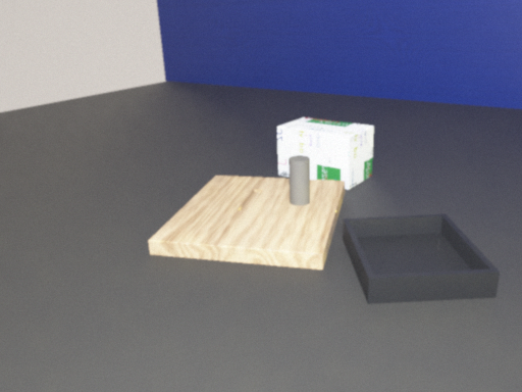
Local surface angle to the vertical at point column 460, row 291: 0°
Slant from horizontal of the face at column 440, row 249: 0°
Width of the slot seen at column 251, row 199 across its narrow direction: 0.01 metres
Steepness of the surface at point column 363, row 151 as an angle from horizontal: 90°
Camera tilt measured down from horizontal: 21°
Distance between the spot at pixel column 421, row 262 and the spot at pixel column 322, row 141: 0.20 metres
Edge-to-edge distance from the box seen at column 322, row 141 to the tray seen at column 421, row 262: 0.12 metres
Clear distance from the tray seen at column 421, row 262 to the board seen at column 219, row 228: 0.01 metres
